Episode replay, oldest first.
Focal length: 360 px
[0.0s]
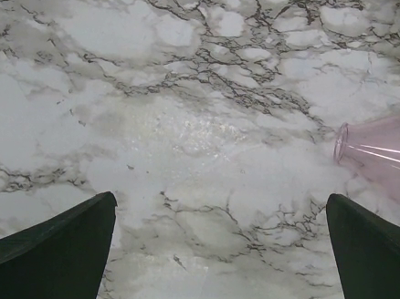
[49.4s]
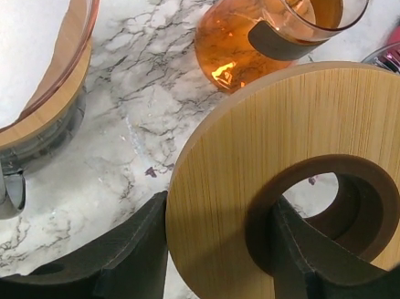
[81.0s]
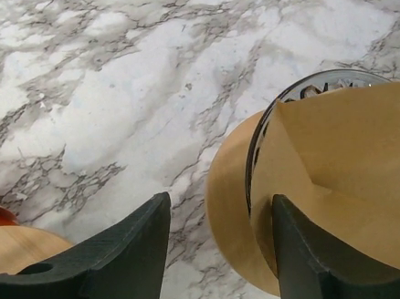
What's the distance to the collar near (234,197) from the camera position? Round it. About 0.21 m.
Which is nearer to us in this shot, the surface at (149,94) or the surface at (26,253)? The surface at (26,253).
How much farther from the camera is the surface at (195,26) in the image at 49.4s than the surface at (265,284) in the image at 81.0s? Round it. 0.12 m.
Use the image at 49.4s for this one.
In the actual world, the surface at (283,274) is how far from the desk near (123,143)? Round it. About 0.21 m.
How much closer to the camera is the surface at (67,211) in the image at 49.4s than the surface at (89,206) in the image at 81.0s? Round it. 0.06 m.
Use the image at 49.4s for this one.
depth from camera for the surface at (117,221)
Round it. About 0.28 m.
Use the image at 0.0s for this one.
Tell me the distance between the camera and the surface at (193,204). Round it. About 0.29 m.
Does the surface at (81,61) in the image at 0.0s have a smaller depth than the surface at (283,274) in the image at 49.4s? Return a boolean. False
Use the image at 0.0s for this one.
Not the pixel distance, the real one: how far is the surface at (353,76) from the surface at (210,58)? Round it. About 0.11 m.
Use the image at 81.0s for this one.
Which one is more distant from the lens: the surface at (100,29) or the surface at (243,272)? The surface at (100,29).
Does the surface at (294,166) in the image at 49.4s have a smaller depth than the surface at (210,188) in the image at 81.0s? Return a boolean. True
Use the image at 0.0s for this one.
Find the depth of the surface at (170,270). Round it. About 0.29 m.
